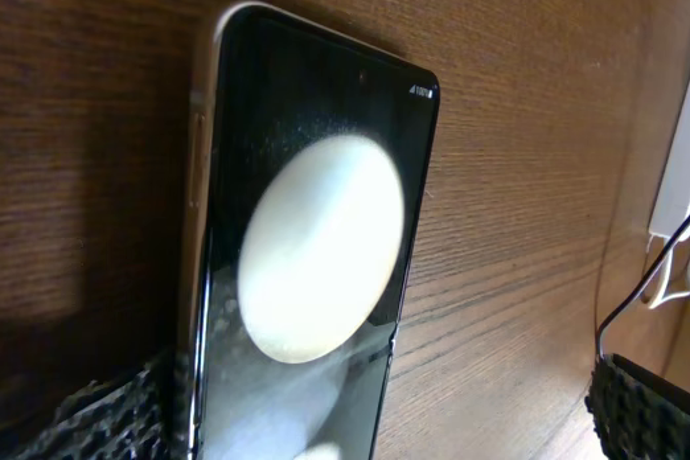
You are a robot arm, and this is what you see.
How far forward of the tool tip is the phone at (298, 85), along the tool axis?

0.5 inches

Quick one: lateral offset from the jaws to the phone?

Left by 0.7 inches

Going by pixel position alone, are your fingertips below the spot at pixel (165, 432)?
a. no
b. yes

a. no

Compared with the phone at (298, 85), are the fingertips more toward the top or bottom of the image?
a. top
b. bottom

b. bottom

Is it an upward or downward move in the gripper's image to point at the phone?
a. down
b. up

b. up

